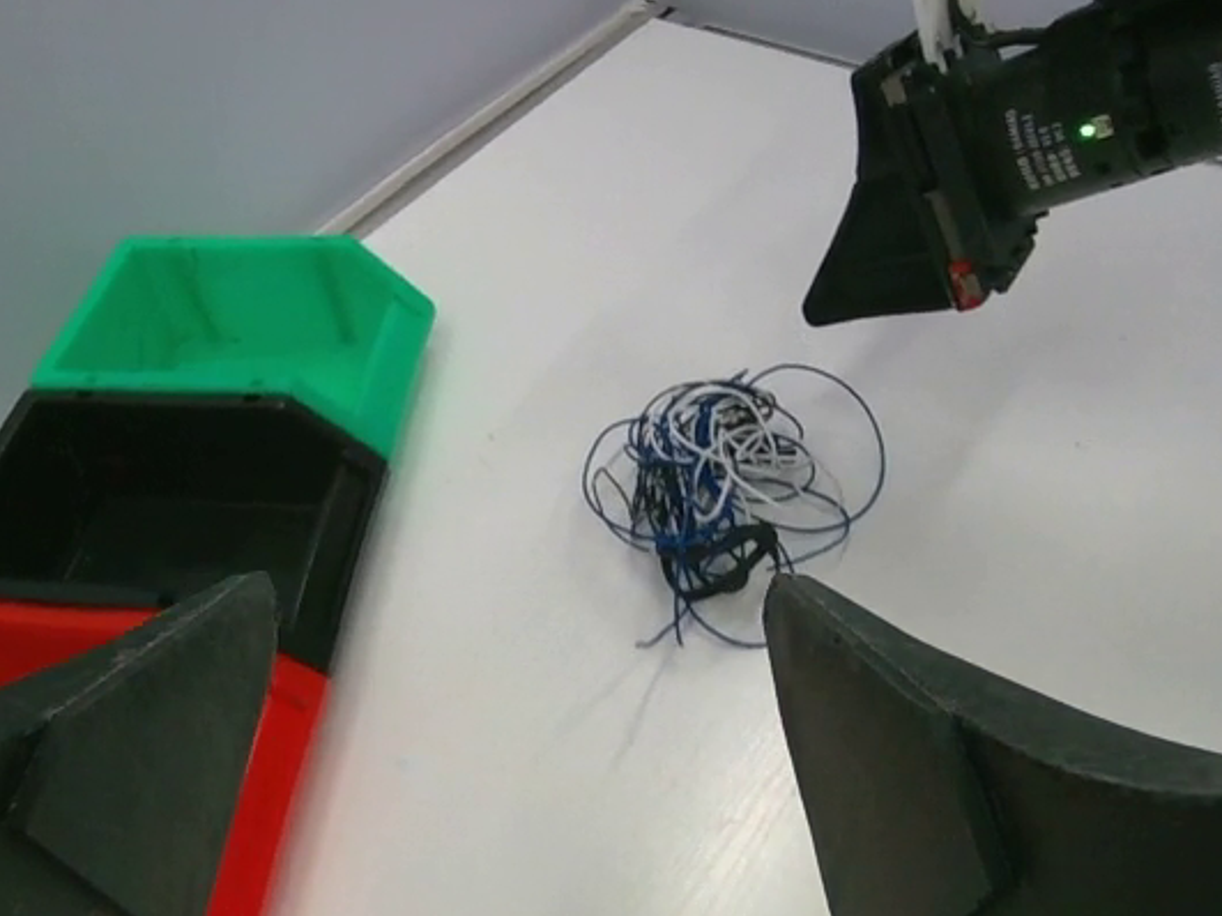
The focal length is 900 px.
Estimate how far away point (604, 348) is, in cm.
54.1
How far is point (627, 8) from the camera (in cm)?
81.9
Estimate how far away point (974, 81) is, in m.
0.310
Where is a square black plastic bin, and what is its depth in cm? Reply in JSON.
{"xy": [104, 500], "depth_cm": 49.6}
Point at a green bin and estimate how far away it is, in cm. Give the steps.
Pixel: (309, 318)
Edge pixels: (89, 292), (419, 357)
Size in pixels = √((419 - 89)² + (357 - 292)²) = 336 px
Physical size ≈ 18.3 cm
Depth = focal length · physical size / size in pixels = 900 · 18.3 / 336 = 49.0 cm
